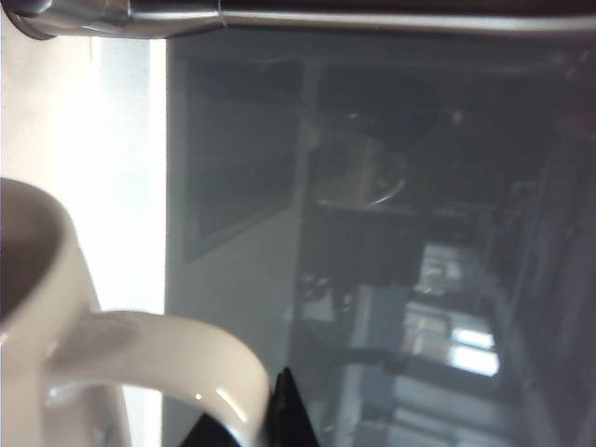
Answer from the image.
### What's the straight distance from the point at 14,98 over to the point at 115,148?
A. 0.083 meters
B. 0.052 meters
A

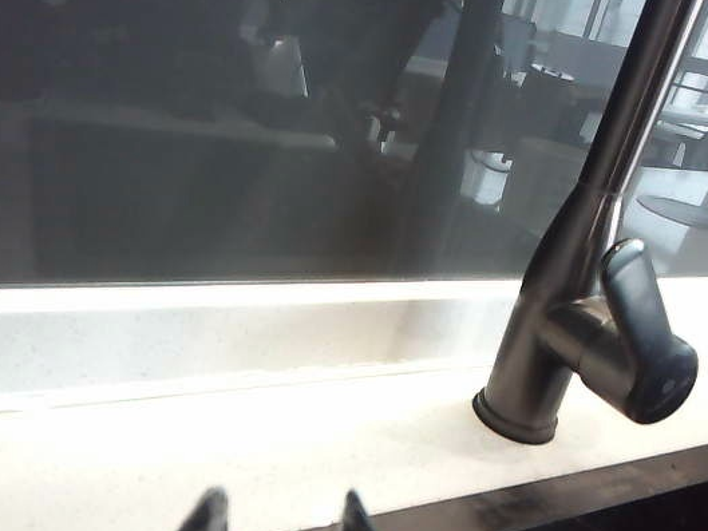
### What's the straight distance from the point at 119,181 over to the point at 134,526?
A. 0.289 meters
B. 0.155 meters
B

